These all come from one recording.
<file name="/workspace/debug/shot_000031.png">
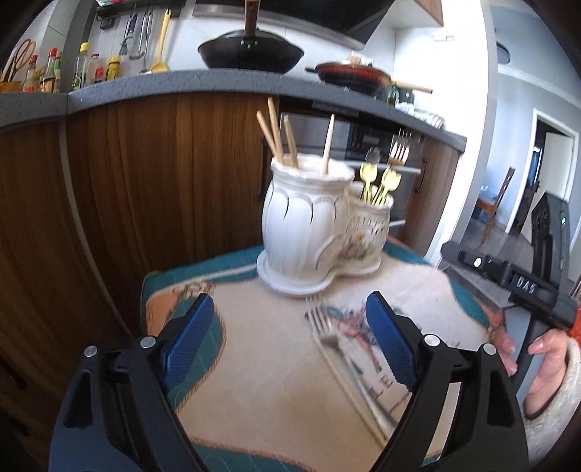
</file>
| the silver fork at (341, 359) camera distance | 19.5 cm |
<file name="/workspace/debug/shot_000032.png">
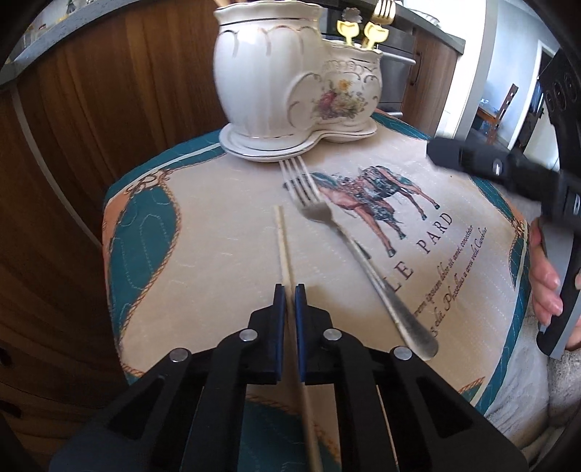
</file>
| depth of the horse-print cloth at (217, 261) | 14.2 cm |
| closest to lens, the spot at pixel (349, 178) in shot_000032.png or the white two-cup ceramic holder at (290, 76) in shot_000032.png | The white two-cup ceramic holder at (290, 76) in shot_000032.png |
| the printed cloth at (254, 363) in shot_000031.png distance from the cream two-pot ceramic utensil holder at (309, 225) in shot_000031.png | 14.0 cm |
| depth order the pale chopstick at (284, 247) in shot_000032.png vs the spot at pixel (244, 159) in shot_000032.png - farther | The spot at pixel (244, 159) in shot_000032.png |
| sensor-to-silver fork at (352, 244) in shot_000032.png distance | 15.2 cm |
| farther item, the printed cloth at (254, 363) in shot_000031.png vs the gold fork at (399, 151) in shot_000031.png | The gold fork |
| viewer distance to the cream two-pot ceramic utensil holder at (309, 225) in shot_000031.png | 20.4 cm |
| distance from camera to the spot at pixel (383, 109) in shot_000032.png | 63.2 cm |
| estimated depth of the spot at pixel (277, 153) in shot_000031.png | 20.8 cm |
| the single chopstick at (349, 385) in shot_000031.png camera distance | 17.0 cm |
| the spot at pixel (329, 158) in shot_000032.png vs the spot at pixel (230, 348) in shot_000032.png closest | The spot at pixel (230, 348) in shot_000032.png |
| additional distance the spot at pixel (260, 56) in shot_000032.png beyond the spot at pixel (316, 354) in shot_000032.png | 4.3 cm |
